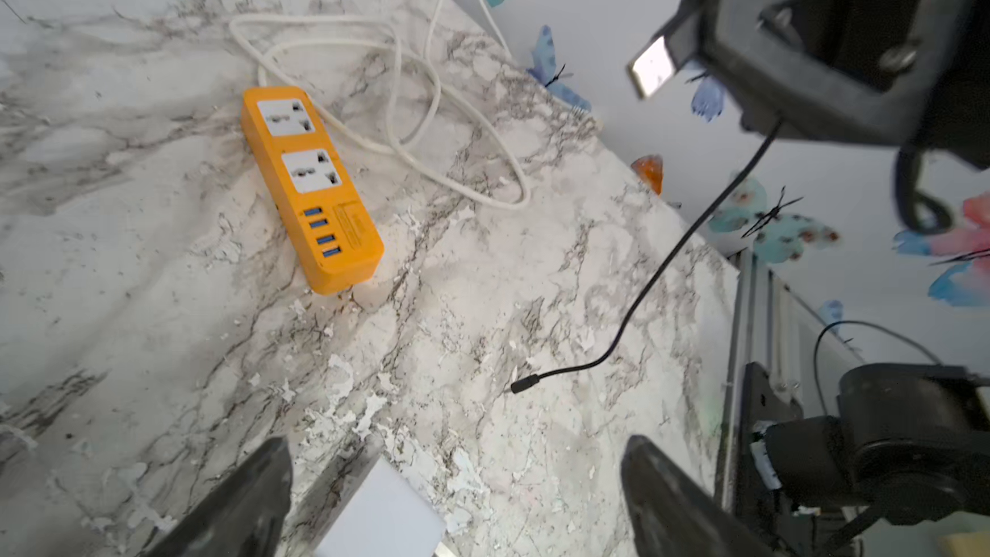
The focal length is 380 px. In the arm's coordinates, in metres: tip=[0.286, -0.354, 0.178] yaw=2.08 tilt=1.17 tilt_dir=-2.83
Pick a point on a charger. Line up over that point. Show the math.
Charger: pixel (384, 519)
Going straight down, the gripper lands at: (329, 506)
Gap right in the image ≈ 0.024 m
Gap up in the image ≈ -0.006 m
Image right, in the arm's axes = (cos(yaw), sin(yaw)) = (cos(2.08), sin(2.08)) = (-0.487, 0.873)
Image up, in the arm's axes = (-sin(yaw), cos(yaw)) = (-0.873, -0.487)
Move = gap right * image right + gap up * image up = 0.024 * (-0.487, 0.873) + (-0.006) * (-0.873, -0.487) = (-0.006, 0.024) m
Goal = tip + move = (0.286, -0.354) + (-0.006, 0.024) = (0.280, -0.330) m
Length of the move = sqrt((-0.006)^2 + 0.024^2) = 0.025 m
Lined up already (within 0.02 m)? 0.025 >= 0.02, so no
